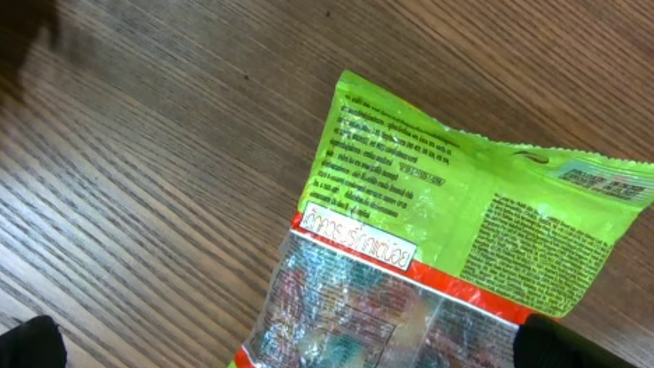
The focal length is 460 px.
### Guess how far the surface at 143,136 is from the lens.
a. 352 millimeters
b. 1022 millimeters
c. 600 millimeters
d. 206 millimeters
d.

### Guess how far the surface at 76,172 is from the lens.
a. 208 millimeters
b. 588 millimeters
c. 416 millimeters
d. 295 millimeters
a.

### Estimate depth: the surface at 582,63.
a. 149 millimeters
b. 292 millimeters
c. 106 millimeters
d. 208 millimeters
d.

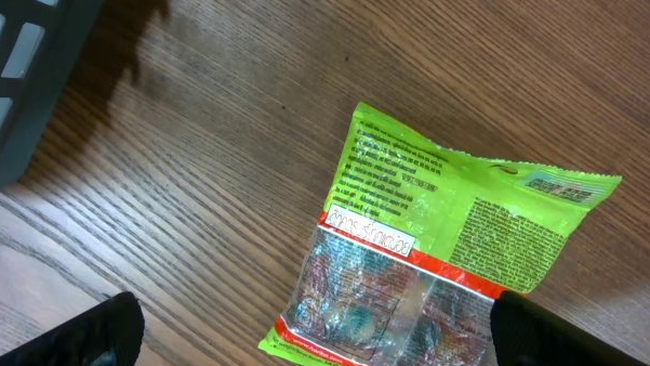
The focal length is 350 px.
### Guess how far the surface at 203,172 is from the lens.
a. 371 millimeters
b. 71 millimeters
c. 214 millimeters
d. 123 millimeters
c.

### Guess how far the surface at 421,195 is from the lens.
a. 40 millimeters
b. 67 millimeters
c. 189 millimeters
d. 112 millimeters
c.

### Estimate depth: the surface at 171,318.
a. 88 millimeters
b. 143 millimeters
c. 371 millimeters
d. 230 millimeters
d.

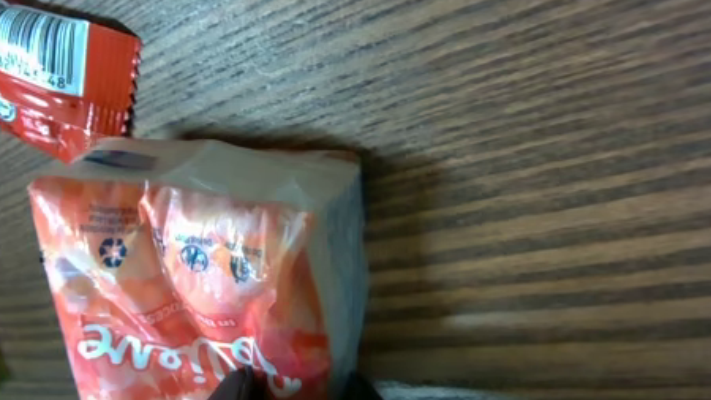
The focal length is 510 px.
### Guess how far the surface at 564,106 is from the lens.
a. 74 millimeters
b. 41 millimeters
a.

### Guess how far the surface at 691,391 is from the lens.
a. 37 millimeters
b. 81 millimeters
b.

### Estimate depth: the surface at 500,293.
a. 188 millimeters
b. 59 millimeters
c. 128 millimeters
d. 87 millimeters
d.

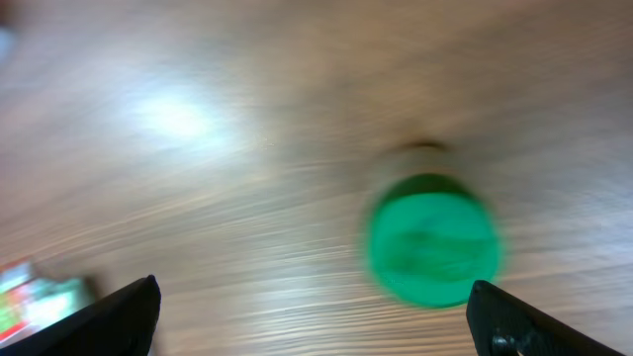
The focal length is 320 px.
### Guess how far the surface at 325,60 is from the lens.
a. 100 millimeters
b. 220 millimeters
b.

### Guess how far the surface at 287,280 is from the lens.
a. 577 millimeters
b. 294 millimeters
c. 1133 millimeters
b.

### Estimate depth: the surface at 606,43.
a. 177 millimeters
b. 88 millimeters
a.

